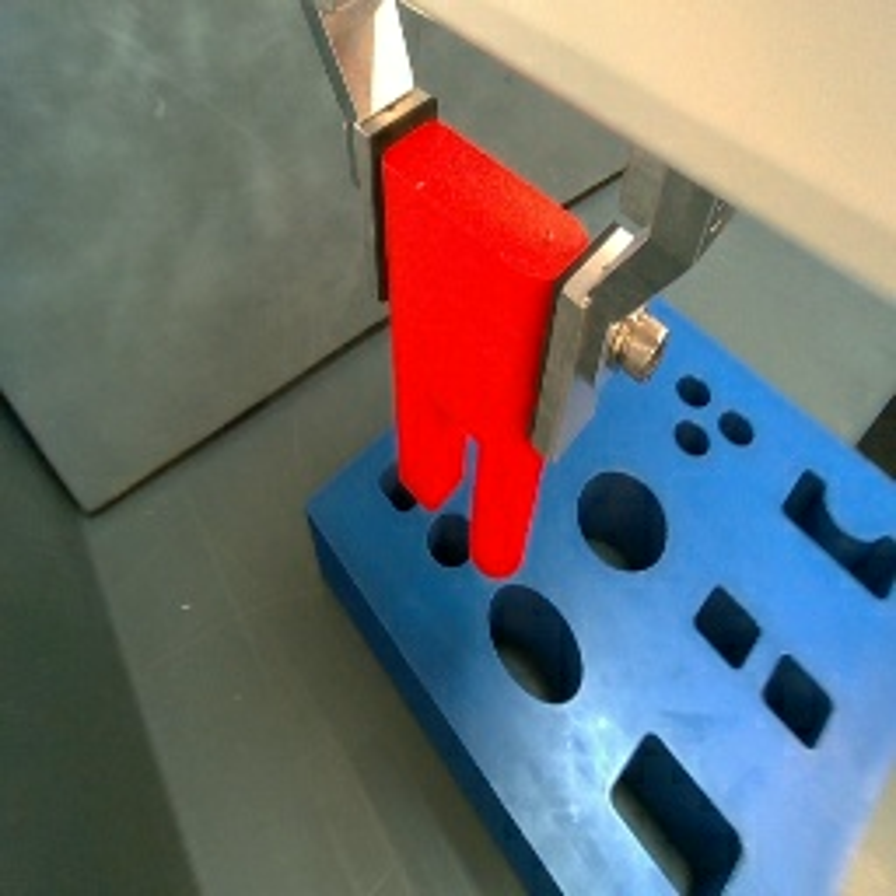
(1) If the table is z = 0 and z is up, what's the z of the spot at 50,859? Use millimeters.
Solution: Around 74 millimeters
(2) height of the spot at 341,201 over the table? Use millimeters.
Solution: Around 58 millimeters
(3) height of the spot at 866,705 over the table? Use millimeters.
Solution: Around 49 millimeters
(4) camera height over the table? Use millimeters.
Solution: Around 272 millimeters
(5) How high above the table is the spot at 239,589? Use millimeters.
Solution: Around 0 millimeters
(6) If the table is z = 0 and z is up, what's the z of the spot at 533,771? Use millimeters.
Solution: Around 49 millimeters
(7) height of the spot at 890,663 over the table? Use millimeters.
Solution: Around 49 millimeters
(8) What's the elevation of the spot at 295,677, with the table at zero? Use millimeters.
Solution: Around 0 millimeters
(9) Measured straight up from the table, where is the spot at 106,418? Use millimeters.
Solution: Around 30 millimeters
